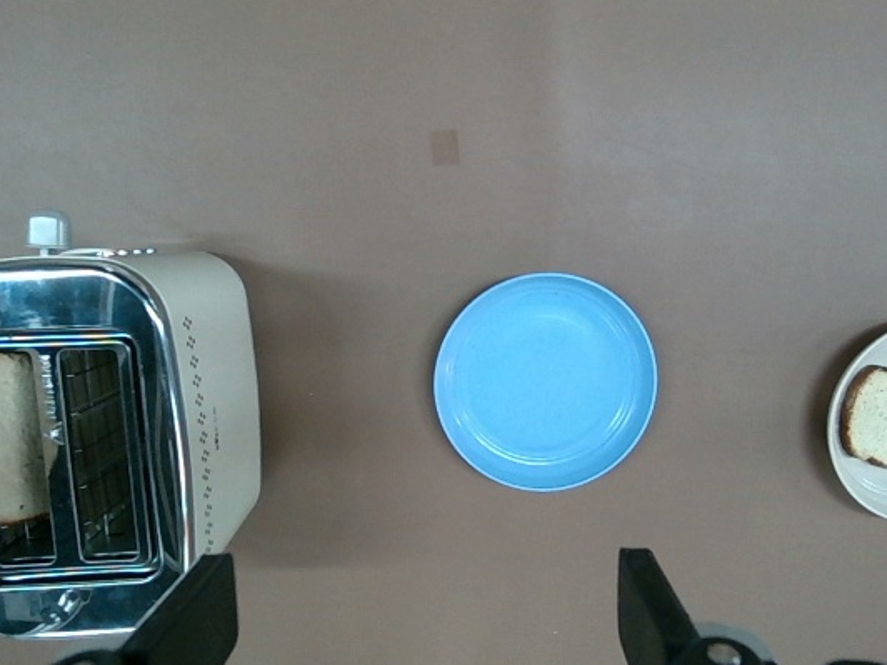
Which half, bottom or top, does the toaster occupy after the frame is given a three-quarter turn anticlockwise?
top
Which way should the toaster slide to get farther from the centre of the photo, right or left?
left
